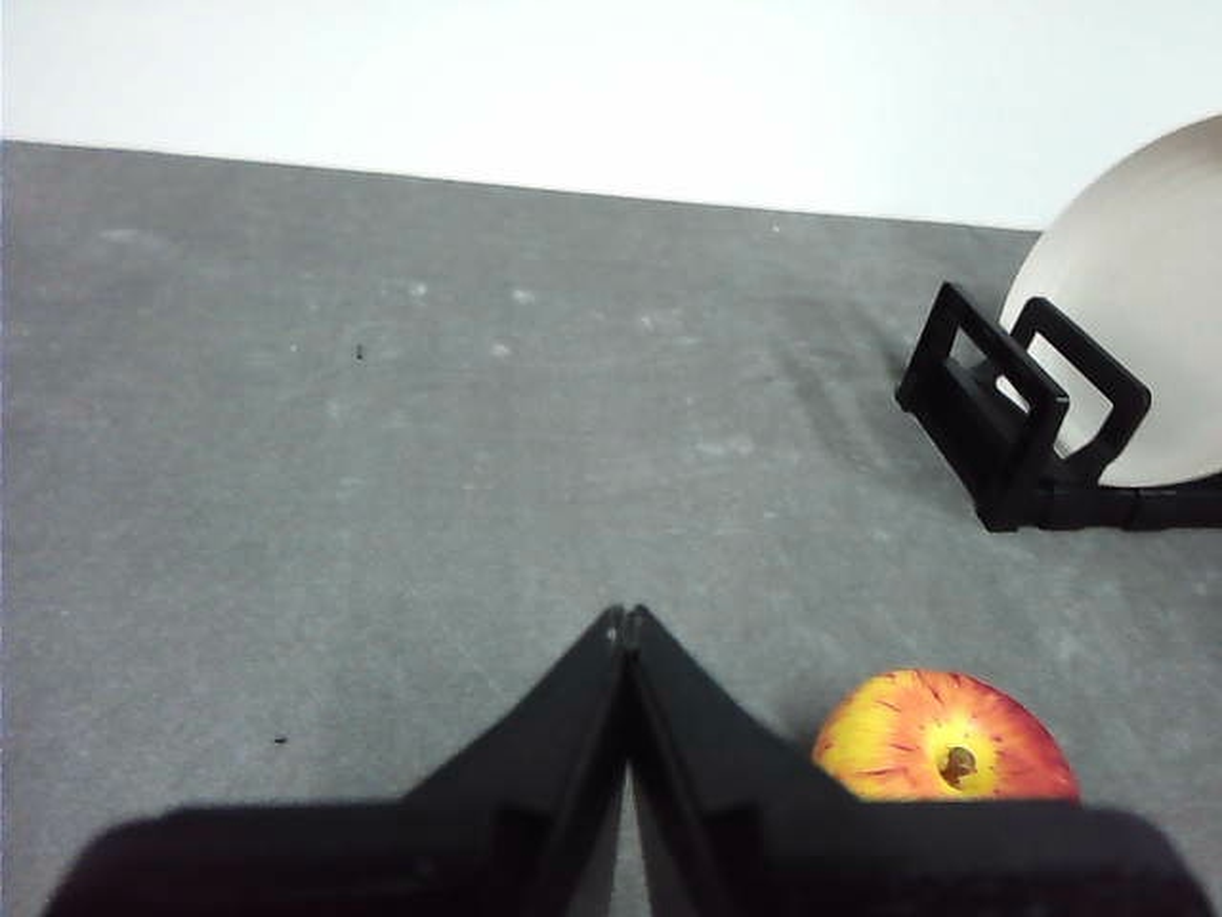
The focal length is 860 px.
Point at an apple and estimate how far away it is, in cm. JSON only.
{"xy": [942, 738], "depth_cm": 24.6}
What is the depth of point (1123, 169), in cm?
49.2
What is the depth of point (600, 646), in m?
0.114
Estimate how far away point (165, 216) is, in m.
0.572
